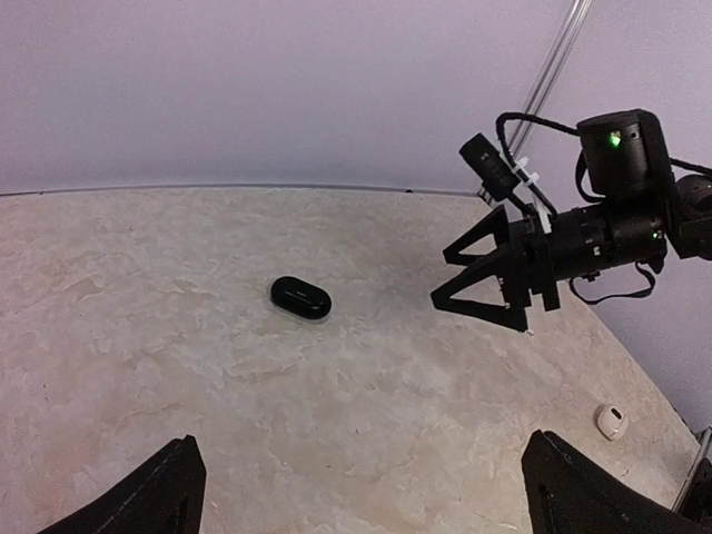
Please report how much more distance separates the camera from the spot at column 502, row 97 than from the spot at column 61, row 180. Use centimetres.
28.5 centimeters
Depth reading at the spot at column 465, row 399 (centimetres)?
39.6 centimeters
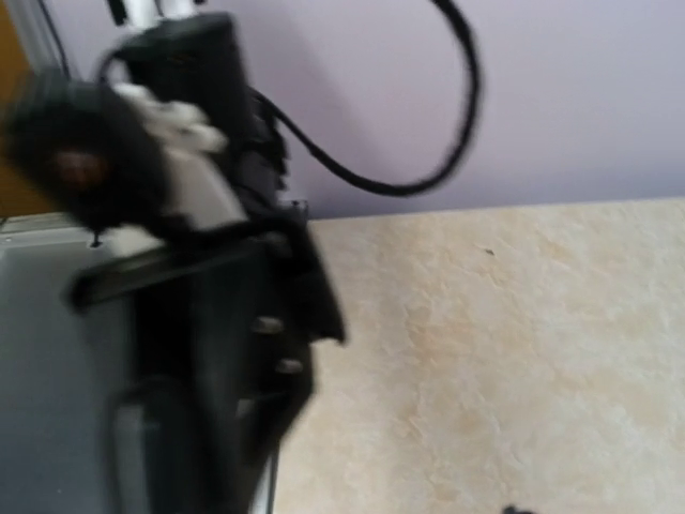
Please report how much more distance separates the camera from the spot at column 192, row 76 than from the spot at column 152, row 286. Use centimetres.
4.8 centimeters
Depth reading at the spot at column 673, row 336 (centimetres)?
50.4 centimeters
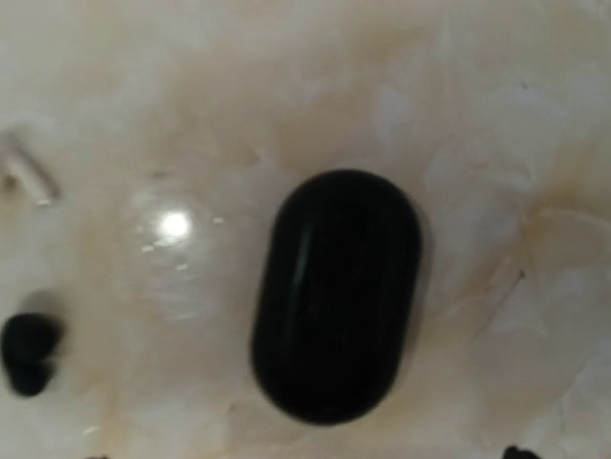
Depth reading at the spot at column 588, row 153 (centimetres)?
13.3 centimeters
